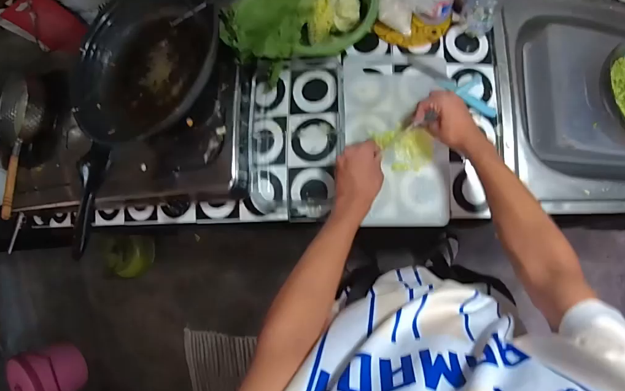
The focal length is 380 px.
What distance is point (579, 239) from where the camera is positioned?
131.9cm

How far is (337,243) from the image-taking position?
0.506m

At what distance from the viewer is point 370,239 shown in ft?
5.481

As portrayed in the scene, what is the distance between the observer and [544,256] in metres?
0.371

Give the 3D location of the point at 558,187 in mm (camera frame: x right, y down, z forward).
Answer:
(469, -23, 617)

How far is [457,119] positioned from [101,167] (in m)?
0.578

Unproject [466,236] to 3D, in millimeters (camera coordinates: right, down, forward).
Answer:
(585, 156, 1356)

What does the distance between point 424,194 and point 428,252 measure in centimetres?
90.6

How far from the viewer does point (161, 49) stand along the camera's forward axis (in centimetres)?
62.5

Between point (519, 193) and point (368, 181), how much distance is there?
0.231 m

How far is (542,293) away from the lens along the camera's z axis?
346 millimetres

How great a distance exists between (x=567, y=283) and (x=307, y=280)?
304mm

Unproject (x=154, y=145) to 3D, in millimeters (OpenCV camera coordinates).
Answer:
(-305, -96, 673)

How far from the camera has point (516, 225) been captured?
41.5 cm

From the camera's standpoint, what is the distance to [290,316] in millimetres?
414

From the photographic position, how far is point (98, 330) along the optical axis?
168.3cm
